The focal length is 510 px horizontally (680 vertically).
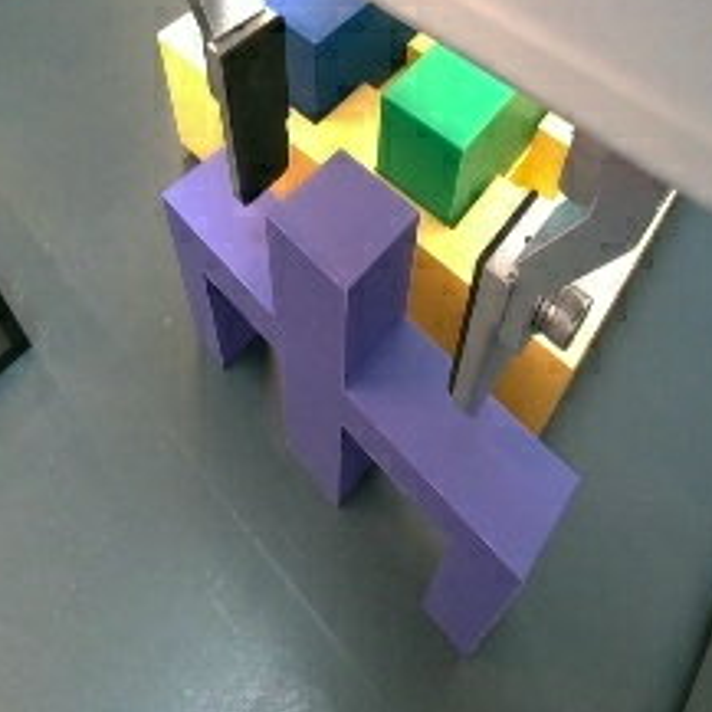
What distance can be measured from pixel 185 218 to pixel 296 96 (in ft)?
0.25

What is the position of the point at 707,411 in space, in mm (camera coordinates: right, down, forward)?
(156, 19, 235)

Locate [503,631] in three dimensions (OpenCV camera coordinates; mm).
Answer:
(54, 76, 189)

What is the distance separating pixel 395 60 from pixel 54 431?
208 millimetres

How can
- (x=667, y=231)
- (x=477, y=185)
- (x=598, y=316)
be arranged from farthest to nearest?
(x=667, y=231)
(x=477, y=185)
(x=598, y=316)

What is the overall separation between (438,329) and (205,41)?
4.66 inches

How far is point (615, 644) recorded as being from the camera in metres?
0.19

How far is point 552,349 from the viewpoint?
17.8 centimetres

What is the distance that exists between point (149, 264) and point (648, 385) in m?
0.25

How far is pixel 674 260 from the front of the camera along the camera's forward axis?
274mm

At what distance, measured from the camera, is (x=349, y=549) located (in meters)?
0.20

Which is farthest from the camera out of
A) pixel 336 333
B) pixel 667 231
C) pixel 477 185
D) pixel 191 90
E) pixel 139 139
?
pixel 139 139

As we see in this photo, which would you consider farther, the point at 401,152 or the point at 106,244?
the point at 106,244

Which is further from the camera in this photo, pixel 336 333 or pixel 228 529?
pixel 228 529

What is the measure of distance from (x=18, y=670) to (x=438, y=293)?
18.8 cm

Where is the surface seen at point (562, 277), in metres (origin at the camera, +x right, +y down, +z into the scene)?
(0.040, -0.012, 0.103)

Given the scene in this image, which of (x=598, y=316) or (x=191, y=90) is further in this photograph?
(x=191, y=90)

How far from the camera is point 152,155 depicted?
0.974 ft

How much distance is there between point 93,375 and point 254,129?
12.3 centimetres

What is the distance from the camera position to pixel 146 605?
187mm

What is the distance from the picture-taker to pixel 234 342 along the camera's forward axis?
0.23 meters

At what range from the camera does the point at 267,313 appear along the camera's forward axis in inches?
6.54

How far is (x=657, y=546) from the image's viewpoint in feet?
0.68
